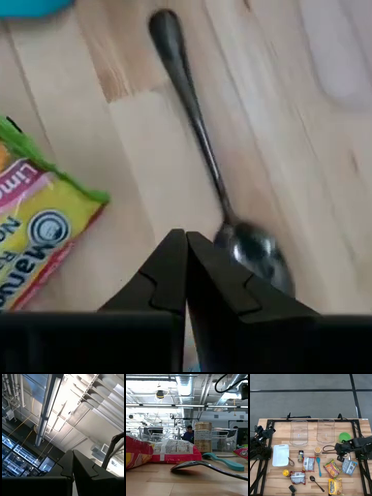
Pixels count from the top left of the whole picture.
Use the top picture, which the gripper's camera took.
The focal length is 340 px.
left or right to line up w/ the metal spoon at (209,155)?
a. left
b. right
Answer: b
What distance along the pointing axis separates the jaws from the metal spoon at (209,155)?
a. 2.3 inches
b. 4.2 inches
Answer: b
